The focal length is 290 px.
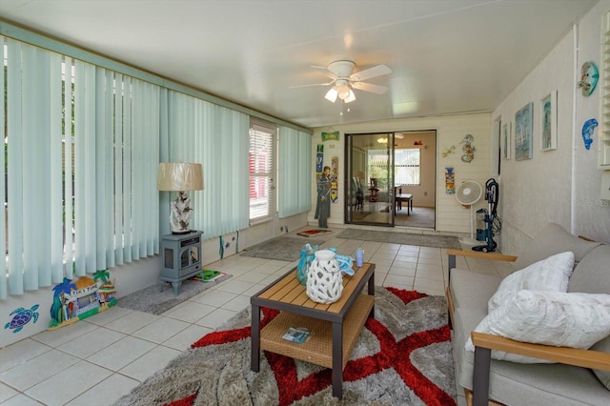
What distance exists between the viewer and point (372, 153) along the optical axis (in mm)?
7156

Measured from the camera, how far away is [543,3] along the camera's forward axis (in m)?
2.07

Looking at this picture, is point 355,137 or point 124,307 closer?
point 124,307

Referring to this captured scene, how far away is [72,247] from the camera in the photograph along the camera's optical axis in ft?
8.55

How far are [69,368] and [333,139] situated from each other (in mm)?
6333

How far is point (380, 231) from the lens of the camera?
266 inches

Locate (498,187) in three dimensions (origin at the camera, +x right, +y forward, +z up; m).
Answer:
(3.27, 4.95, 0.27)

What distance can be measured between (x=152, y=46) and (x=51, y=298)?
7.79ft

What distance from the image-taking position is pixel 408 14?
7.11 feet

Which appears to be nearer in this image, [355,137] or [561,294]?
[561,294]

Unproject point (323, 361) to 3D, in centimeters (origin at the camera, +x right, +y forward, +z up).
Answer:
(11, 168, -91)

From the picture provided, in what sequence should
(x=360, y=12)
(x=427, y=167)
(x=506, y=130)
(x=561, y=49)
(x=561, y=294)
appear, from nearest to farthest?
1. (x=561, y=294)
2. (x=360, y=12)
3. (x=561, y=49)
4. (x=506, y=130)
5. (x=427, y=167)

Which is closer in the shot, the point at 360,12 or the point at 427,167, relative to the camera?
the point at 360,12

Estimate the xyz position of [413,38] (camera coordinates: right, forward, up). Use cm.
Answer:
(95, 257, 144)

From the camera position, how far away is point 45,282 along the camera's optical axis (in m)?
2.42

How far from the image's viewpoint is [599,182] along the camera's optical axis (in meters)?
2.02

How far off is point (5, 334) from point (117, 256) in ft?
3.12

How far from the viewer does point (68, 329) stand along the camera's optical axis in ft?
8.10

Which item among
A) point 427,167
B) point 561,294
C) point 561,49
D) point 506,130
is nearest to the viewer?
point 561,294

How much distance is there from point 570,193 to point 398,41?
1918 mm

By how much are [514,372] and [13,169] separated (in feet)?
11.1

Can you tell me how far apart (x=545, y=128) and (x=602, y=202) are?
1189mm

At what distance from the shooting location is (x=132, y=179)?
3094mm
